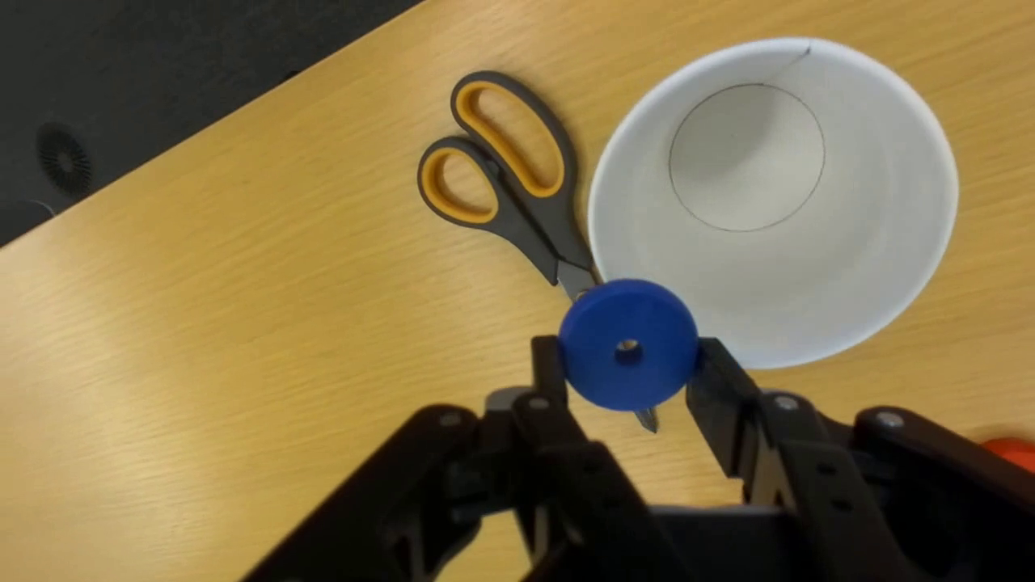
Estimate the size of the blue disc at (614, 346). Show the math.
Real size ≈ 3.5 cm
Opposite edges: (563, 356), (696, 332)
Size in pixels = √((696 − 563)² + (356 − 332)²) = 135 px
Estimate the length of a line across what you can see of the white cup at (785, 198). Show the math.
Real size ≈ 8.6 cm
Opposite edges: (635, 105), (924, 284)
Size in pixels = √((924 − 635)² + (284 − 105)²) = 340 px
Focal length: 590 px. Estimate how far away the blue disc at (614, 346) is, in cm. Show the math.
Distance = focal length × real size / size in pixels = 590 × 3.5 / 135 = 15.3 cm
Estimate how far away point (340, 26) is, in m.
1.220
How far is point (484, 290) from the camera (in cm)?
31.7
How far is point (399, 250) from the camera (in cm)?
32.5
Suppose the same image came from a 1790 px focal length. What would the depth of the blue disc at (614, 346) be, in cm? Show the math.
Distance = focal length × real size / size in pixels = 1790 × 3.5 / 135 = 46.4 cm
